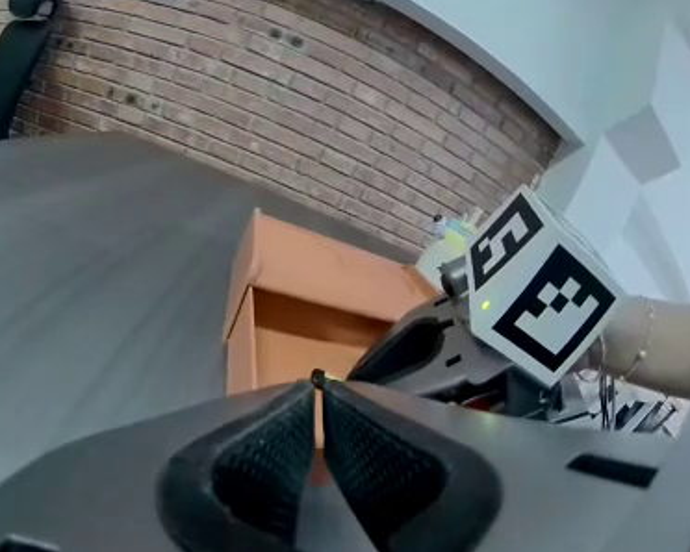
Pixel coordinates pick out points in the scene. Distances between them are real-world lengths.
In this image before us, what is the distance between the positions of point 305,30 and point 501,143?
30.94 inches

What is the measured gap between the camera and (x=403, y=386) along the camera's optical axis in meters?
0.180

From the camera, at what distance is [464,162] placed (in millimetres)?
924

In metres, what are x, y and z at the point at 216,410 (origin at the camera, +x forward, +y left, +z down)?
(0.078, 0.039, 0.043)

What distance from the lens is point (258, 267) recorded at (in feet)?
0.660

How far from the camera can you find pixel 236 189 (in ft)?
1.946

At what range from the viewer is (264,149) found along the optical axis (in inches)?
31.47

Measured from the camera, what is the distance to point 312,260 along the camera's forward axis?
27.8cm

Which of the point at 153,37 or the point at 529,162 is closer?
the point at 153,37

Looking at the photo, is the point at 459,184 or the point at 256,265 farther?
the point at 459,184

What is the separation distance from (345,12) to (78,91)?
934mm

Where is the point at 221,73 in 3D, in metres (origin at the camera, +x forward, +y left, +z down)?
(0.666, 0.364, -0.615)

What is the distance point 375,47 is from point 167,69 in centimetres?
65.7

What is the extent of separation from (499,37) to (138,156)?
41.53 inches

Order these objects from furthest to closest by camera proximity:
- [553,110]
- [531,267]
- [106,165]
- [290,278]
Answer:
[553,110]
[106,165]
[290,278]
[531,267]

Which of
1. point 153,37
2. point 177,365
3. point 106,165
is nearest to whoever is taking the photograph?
point 177,365

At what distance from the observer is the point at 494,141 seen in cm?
90.3

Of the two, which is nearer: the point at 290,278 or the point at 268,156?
the point at 290,278

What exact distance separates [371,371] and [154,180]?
0.484m

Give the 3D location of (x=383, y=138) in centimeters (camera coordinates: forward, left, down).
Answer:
(84.4, -13.1, -44.7)

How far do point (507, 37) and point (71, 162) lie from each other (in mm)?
1152

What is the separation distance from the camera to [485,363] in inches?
5.82

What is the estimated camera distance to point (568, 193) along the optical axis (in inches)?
34.37
